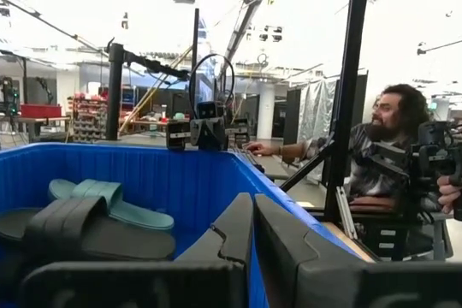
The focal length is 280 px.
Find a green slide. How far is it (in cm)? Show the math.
Pixel: (138, 216)
Endpoints: (51, 180), (172, 218)
Size in the image = √((172 - 51)² + (218 - 180)²) = 127 px
Real size ≈ 26.9 cm
Distance = focal length × real size / size in the image = 280 × 26.9 / 127 = 59.3 cm
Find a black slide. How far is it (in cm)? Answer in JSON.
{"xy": [68, 231], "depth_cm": 41.3}
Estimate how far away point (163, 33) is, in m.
4.757
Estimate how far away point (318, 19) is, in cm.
442.9
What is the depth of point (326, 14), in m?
4.372
